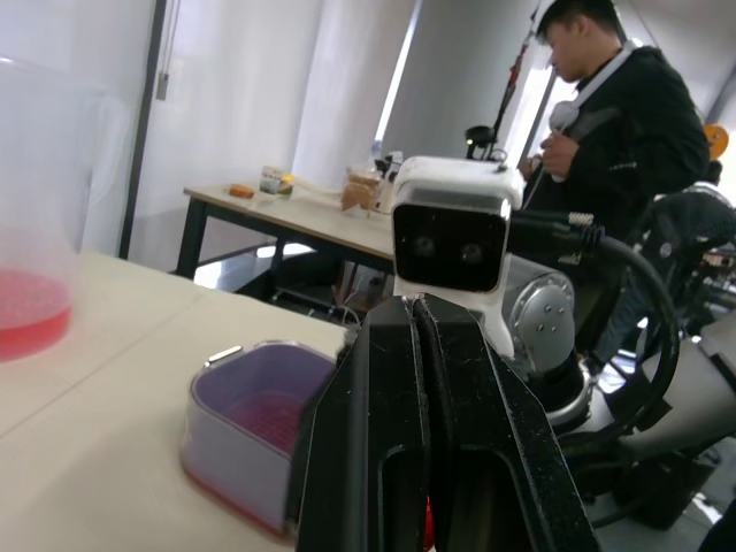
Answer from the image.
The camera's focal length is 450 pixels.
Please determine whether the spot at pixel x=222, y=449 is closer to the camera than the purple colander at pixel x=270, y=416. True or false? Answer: true
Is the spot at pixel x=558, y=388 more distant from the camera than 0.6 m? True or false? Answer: false
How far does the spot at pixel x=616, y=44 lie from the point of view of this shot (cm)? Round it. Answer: The camera is 109 cm from the spot at pixel x=616, y=44.
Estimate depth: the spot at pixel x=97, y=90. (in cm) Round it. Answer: 43 cm.
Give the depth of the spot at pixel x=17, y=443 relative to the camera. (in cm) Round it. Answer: The depth is 33 cm.
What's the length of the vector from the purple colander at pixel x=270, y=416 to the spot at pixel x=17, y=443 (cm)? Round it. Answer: Looks like 19 cm.
